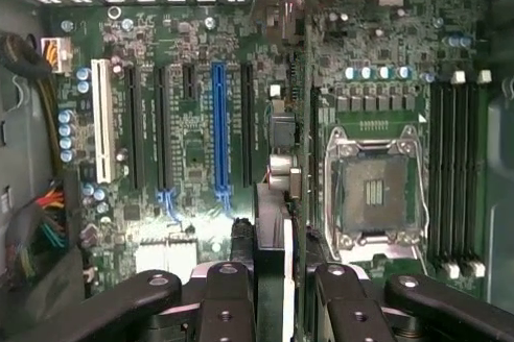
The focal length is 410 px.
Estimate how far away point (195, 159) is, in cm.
30.2
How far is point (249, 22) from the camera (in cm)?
29.8
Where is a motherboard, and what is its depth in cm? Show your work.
Position in the image: (180, 98)
Opposite edges: (60, 130), (481, 134)
Span in the image = sqrt((481 - 60)^2 + (134 - 130)^2) = 421 px
Actual span: about 31.0 cm
Depth = focal length * actual span / span in the image = 410 * 31.0 / 421 = 30.2 cm
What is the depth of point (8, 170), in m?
0.240
